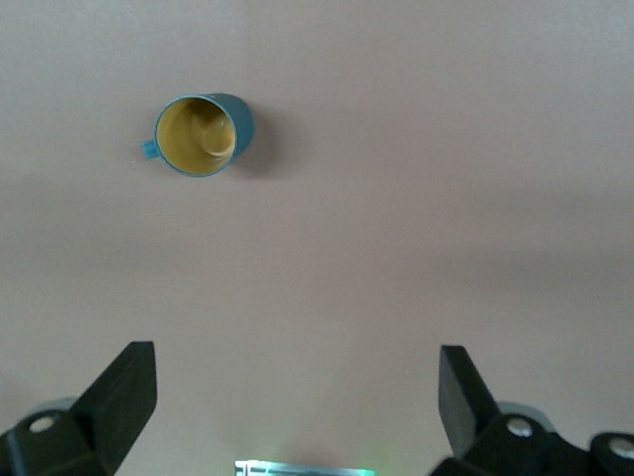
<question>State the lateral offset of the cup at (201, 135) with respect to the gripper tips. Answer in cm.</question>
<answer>Around 14.1 cm to the left.</answer>
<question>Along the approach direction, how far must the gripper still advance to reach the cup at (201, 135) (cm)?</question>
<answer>About 41.5 cm.</answer>
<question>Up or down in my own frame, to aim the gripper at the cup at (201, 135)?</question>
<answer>It's up in the gripper's frame.</answer>
